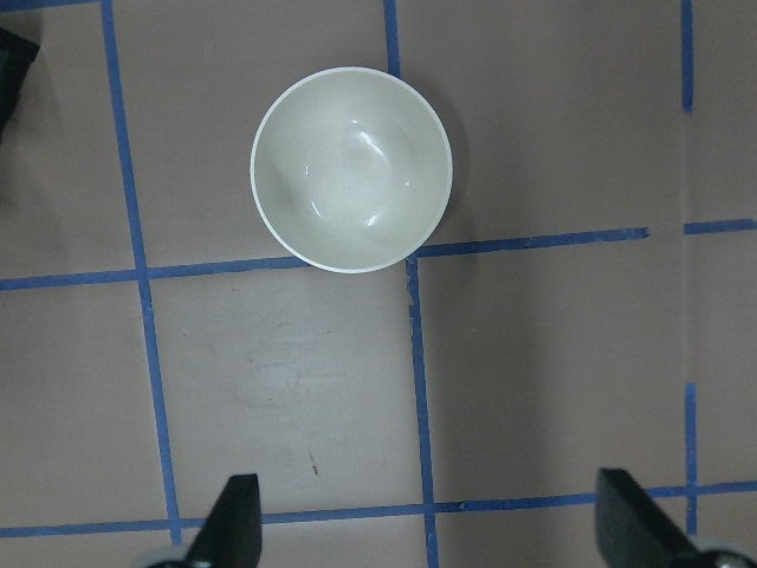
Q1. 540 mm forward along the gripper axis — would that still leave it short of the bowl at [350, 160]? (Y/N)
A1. N

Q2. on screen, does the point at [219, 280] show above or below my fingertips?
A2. above

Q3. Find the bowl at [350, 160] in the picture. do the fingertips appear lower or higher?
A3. lower

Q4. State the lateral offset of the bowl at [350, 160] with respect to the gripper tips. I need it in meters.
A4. 0.042 m left

